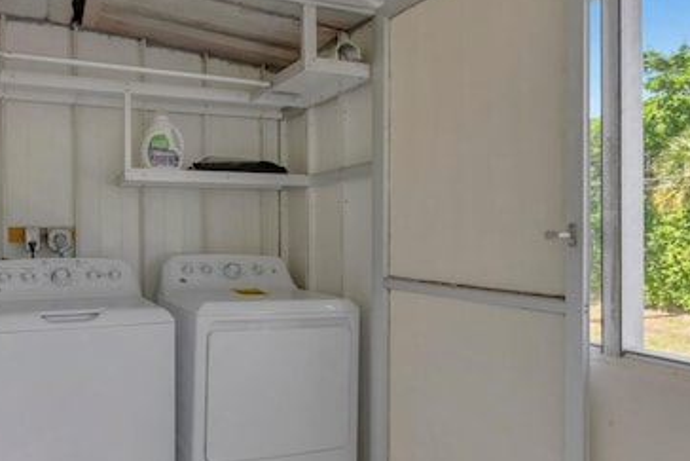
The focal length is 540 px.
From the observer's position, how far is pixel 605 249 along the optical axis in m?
1.64

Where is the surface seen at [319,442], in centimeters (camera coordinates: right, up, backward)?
(-11, -86, -218)

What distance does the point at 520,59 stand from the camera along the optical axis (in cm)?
170

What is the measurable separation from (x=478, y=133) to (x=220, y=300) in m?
1.10

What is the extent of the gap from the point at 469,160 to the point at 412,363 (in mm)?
774

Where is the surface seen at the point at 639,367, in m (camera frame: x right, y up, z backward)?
(0.74, -0.35, -1.54)

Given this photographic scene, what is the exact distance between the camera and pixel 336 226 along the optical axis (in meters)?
2.63

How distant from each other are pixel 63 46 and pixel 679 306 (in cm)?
259

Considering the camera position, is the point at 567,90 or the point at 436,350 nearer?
the point at 567,90

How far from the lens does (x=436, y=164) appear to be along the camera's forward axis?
6.49 feet

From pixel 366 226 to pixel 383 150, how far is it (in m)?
0.38

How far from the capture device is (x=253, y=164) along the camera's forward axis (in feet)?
8.34

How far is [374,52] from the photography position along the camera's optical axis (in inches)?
90.4

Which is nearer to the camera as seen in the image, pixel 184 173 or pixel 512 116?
pixel 512 116

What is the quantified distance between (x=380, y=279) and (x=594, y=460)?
3.06ft

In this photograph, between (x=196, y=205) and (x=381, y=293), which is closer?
(x=381, y=293)

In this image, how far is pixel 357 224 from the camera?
8.17ft

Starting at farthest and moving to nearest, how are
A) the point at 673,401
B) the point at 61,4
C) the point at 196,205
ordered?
the point at 196,205
the point at 61,4
the point at 673,401

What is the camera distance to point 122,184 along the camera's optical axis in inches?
96.8

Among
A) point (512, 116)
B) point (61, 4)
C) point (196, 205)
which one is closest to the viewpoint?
point (512, 116)

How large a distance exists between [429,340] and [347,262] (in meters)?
0.65

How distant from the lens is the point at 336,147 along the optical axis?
264cm

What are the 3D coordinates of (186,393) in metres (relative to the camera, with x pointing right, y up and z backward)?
(-0.61, -0.63, -1.98)
